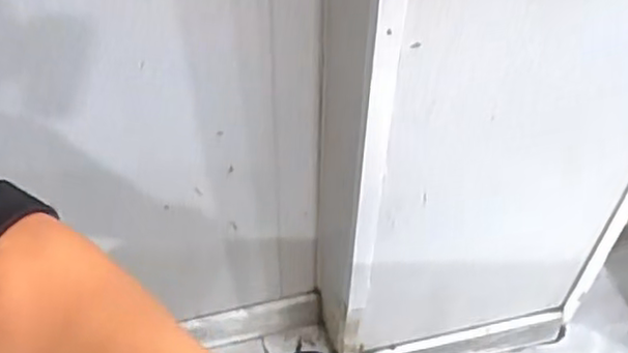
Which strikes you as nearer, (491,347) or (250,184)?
(250,184)

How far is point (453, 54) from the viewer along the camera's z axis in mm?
668

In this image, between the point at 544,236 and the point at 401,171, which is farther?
the point at 544,236

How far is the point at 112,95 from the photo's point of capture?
785mm

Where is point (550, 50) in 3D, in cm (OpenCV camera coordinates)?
(22.8, -12.3, 70.0)

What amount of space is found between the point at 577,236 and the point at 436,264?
194 mm

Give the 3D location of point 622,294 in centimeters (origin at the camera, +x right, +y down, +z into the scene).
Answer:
(51.6, 19.9, 123.6)

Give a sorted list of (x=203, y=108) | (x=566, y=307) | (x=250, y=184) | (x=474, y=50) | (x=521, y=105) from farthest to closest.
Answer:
(x=566, y=307), (x=250, y=184), (x=203, y=108), (x=521, y=105), (x=474, y=50)

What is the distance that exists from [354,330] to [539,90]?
45.7 centimetres

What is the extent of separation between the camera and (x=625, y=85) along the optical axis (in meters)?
0.771

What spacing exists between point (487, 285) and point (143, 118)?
0.552 metres

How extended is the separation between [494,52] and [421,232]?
291mm

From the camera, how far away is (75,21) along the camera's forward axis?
0.706 m

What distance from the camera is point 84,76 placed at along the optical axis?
0.753 meters

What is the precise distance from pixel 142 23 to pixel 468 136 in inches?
14.62

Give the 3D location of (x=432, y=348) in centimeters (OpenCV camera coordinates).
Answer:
(18.4, 27.2, 113.8)

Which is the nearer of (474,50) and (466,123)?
(474,50)

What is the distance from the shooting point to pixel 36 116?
759 mm

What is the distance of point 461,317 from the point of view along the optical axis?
110.6 cm

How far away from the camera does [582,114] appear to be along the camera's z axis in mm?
788

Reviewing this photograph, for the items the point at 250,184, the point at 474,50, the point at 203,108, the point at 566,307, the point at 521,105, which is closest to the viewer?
the point at 474,50

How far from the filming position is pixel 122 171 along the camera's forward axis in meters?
0.858

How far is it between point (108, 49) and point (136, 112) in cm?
9.4
